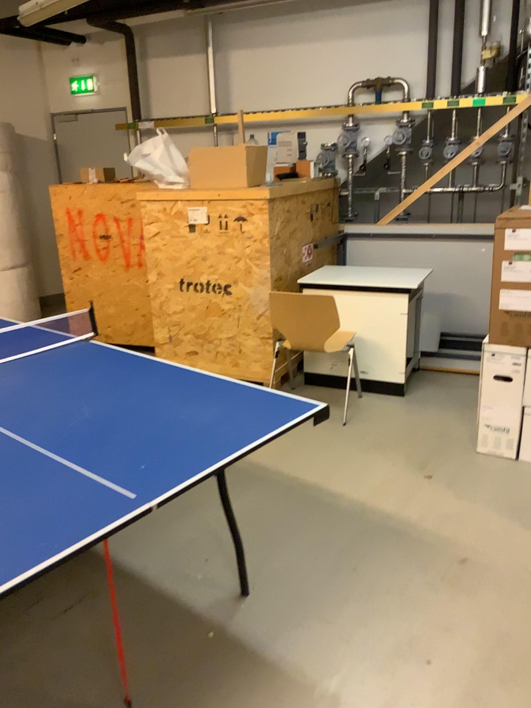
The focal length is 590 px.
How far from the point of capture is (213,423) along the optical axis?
185cm

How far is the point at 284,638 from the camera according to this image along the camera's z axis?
197 centimetres

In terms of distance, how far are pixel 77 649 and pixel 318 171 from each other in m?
3.84

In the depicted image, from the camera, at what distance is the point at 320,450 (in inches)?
128

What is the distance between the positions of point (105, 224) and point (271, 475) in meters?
2.81

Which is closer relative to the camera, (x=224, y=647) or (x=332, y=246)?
(x=224, y=647)

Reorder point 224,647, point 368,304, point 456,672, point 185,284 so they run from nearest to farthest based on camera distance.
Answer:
point 456,672 → point 224,647 → point 368,304 → point 185,284

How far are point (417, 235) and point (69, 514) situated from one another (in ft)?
13.3

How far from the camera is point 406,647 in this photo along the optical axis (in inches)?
75.6

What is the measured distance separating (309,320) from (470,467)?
1183 mm

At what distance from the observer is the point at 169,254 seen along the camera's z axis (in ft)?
13.5

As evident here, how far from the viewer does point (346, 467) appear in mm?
3059

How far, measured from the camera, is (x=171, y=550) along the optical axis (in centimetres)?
245

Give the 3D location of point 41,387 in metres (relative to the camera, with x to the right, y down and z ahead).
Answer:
(-0.84, 0.15, 2.21)

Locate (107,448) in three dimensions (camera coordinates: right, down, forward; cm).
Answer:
(-46, 30, 172)

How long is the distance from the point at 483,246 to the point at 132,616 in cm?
379

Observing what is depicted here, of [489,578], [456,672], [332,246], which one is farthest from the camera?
[332,246]

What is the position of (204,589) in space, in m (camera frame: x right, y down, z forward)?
(-0.22, 0.91, 2.21)

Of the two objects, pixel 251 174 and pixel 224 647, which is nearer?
pixel 224 647

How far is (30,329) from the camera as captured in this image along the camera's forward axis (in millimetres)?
2873

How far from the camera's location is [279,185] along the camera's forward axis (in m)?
4.03

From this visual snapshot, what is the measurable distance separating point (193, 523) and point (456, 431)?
1.65 metres

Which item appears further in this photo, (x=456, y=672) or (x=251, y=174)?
(x=251, y=174)
